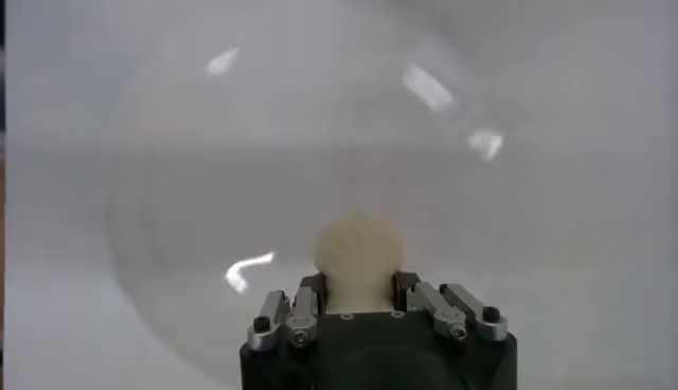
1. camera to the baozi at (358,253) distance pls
The baozi at (358,253) has a depth from the camera of 22.9 cm.
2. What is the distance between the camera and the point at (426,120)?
The estimated depth of the point at (426,120) from the camera is 30.7 cm.
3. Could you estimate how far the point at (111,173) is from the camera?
From the lens, the point at (111,173) is about 26.9 cm away.
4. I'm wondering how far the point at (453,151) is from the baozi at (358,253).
The actual distance between the baozi at (358,253) and the point at (453,151) is close to 14.6 cm.
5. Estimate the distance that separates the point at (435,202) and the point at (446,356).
Measured point to point, the point at (435,202) and the point at (446,356) are 18.7 cm apart.
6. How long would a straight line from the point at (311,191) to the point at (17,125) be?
Going straight from the point at (311,191) to the point at (17,125) covers 22.8 cm.
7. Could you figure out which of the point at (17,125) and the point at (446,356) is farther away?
Comparing how far the point at (17,125) and the point at (446,356) are from the camera, the farther is the point at (17,125).
